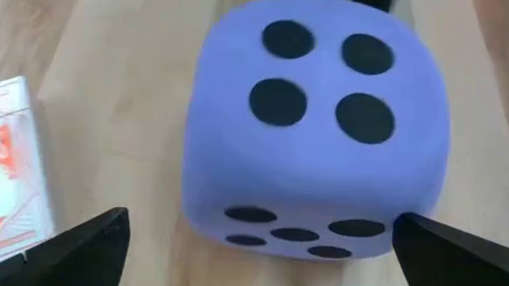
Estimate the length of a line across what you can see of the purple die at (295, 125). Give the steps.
Actual span ≈ 7.6 cm
Endpoints: (188, 113), (447, 142)
Span in pixels = √((447 - 188)² + (142 - 113)²) = 261 px
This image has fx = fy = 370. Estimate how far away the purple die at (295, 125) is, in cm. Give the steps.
Distance = focal length × actual span / span in pixels = 370 × 7.6 / 261 = 10.8 cm
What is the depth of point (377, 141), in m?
0.101
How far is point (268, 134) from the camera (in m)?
0.101
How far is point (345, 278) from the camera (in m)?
0.162
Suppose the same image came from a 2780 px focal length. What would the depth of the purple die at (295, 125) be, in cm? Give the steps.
Distance = focal length × actual span / span in pixels = 2780 × 7.6 / 261 = 81.0 cm
